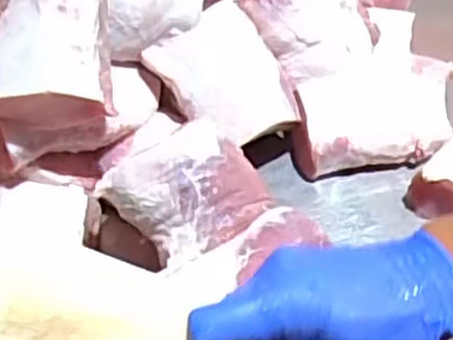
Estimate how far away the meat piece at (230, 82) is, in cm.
80.7
